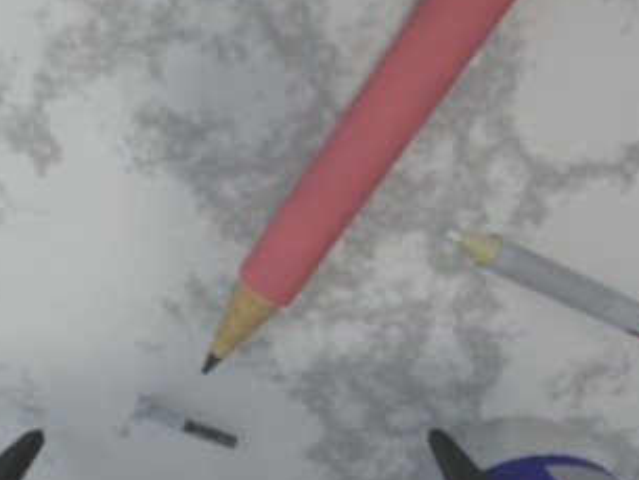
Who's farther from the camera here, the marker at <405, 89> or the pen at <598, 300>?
the pen
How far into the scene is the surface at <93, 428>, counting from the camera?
12 cm
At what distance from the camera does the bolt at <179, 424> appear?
12 cm
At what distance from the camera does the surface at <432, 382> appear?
13 cm
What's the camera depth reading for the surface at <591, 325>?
13 cm
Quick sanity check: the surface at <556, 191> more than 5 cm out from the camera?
yes
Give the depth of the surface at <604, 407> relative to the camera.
14 cm
